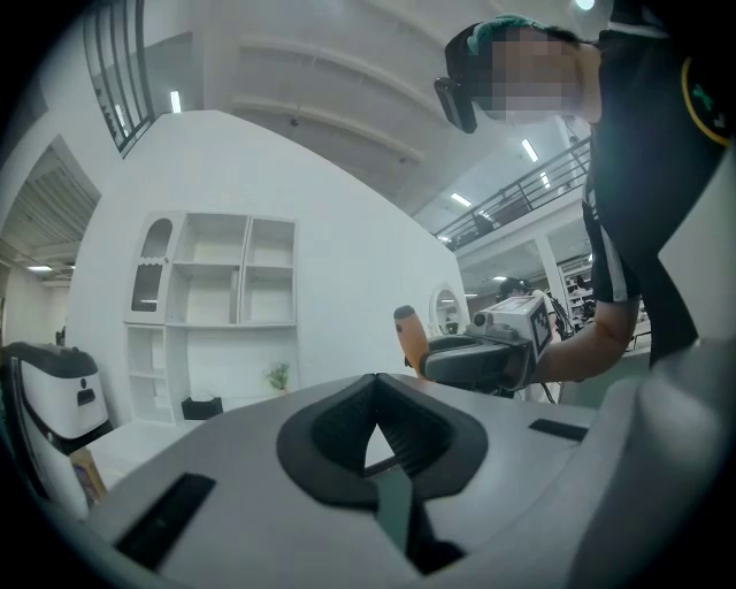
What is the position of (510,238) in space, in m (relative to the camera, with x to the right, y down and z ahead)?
(3.961, -1.452, 3.982)

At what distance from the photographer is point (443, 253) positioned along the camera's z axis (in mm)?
2259

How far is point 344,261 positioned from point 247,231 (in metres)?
0.75

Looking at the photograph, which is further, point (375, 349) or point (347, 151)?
point (347, 151)

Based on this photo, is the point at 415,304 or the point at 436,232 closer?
the point at 415,304

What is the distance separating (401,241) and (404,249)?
0.331 ft

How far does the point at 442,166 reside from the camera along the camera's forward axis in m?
4.68

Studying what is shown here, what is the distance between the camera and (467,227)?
524.2cm

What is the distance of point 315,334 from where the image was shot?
1.13 m

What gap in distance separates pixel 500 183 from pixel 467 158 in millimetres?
1401

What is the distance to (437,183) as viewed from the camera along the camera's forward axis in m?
5.09

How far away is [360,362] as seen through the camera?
4.063 feet

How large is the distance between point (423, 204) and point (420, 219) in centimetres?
65.3

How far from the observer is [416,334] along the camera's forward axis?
0.15 meters

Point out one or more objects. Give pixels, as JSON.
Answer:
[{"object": "orange handle", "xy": [408, 339]}]

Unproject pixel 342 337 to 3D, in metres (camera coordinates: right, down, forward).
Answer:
(-0.194, 0.343, 1.222)

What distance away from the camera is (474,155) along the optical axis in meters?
4.10

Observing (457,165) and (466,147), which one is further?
(457,165)
